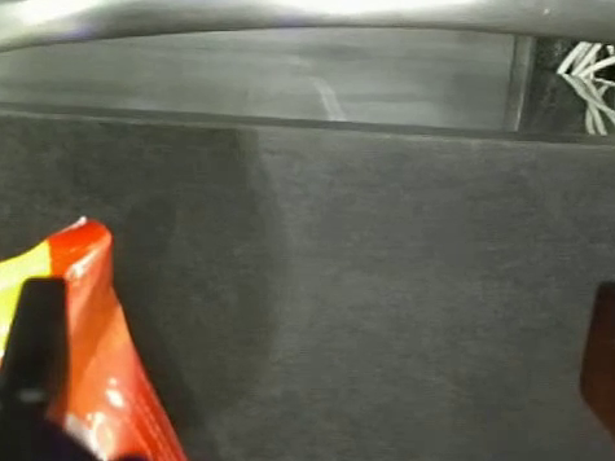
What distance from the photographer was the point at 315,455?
1.194 ft

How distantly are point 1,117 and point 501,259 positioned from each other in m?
0.19

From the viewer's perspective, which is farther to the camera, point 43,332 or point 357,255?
point 357,255

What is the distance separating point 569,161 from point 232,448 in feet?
0.53

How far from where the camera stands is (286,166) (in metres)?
0.34

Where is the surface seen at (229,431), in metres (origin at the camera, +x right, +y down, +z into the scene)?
(-0.029, 0.075, 0.357)

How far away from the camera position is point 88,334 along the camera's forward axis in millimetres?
299

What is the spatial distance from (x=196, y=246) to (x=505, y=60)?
84.9cm

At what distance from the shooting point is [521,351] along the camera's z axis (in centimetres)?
36.9

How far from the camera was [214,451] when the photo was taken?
1.174 ft

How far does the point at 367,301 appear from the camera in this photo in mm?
354

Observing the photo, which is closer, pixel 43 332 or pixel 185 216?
pixel 43 332

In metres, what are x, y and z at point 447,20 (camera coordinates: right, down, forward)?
(0.054, -0.083, 0.387)

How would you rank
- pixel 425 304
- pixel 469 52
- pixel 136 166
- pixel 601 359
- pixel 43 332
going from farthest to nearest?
pixel 469 52
pixel 425 304
pixel 136 166
pixel 601 359
pixel 43 332

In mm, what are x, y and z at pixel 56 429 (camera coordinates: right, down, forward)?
(-29, 23, 109)

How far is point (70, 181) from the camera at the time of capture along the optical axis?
1.056 ft

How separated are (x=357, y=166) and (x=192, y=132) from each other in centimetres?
6.0

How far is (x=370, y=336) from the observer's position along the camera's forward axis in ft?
1.17

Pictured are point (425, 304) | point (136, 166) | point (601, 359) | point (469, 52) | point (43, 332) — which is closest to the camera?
point (43, 332)

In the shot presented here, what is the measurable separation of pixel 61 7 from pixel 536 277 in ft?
0.68

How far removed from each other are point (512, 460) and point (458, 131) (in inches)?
5.01

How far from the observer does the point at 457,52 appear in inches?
43.52

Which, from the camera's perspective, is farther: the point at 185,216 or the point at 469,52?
the point at 469,52
